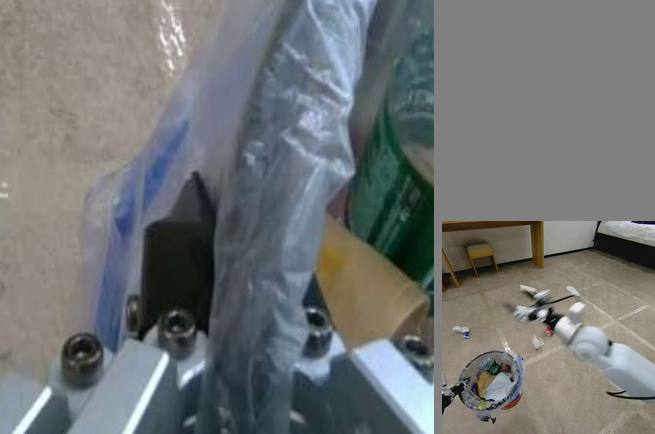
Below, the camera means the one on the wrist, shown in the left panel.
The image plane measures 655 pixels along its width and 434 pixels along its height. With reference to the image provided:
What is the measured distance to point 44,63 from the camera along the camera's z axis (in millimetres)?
536

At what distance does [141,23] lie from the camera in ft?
2.03

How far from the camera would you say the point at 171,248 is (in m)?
0.11

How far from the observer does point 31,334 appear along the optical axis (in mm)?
449

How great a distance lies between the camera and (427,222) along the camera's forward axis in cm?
15.2

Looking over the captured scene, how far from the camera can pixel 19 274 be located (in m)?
0.46

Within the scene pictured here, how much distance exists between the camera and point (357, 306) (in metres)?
0.15

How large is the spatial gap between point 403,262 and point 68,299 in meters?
0.38

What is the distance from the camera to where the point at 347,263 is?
15.4cm

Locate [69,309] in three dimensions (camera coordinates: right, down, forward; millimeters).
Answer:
(-148, 70, 471)

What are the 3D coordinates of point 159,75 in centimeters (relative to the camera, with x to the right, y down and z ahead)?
(-7.4, -13.7, 61.0)

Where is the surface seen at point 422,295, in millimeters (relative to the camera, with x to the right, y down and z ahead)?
(61, 18, 149)

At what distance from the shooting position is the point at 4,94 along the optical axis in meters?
0.50
